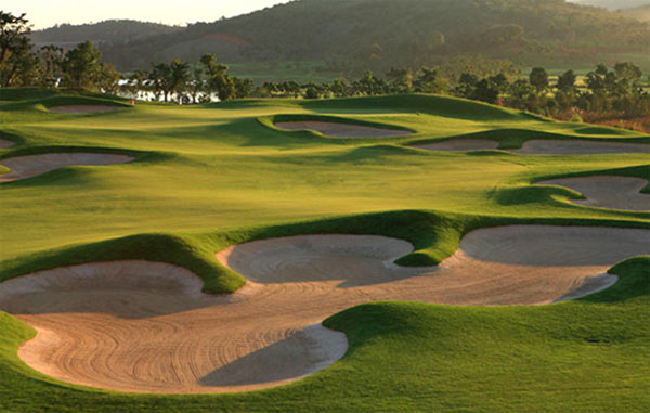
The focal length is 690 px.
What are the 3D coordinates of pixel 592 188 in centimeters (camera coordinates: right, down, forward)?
(1072, -74, 2755)

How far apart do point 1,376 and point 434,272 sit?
10.1 m

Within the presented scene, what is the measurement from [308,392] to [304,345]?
2.80 m

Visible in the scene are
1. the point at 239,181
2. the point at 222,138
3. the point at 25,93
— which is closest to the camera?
the point at 239,181

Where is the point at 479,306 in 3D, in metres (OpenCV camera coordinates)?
(3.05, 1.97, 13.56)

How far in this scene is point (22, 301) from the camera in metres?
14.9

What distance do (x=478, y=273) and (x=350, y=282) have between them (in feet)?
10.5

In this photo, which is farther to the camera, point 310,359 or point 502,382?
point 310,359

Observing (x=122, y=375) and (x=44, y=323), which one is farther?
(x=44, y=323)

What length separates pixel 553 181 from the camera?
28641mm

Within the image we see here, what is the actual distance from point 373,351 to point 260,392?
7.12ft

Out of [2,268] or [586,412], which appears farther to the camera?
[2,268]

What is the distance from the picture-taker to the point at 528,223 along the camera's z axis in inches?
805

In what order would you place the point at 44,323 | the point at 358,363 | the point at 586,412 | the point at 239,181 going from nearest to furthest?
the point at 586,412 → the point at 358,363 → the point at 44,323 → the point at 239,181

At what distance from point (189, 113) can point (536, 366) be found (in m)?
51.4

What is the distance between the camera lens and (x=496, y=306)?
1330 cm

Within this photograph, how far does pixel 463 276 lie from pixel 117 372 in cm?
870

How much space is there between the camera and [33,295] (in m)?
15.2

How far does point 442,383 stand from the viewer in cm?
958

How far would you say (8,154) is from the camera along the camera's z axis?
112 ft

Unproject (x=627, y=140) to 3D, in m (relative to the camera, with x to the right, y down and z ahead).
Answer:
(19.00, -4.15, 43.06)

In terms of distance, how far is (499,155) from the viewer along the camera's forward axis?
3881 cm

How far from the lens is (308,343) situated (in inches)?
483
